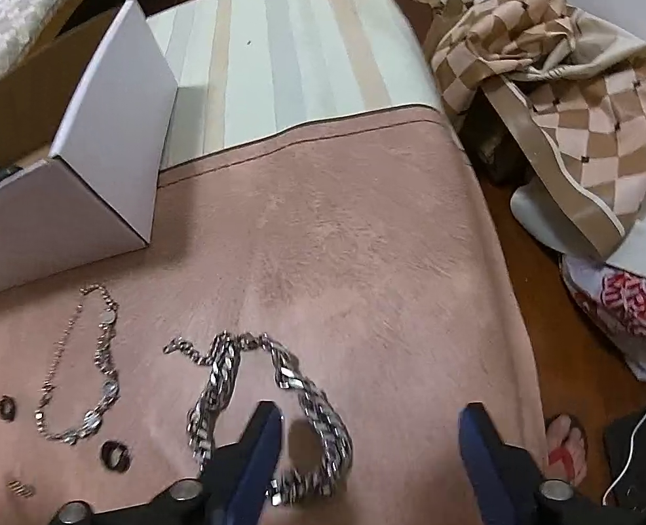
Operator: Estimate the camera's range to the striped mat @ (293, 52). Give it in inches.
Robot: about 8.7 in
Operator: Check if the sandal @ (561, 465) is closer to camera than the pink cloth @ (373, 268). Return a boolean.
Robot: false
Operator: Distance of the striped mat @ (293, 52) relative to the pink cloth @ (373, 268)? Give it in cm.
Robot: about 15.0 cm
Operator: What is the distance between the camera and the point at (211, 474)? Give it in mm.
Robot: about 81 mm
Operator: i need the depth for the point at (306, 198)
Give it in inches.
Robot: about 6.8 in
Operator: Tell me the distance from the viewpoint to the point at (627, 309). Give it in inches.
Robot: about 14.9 in
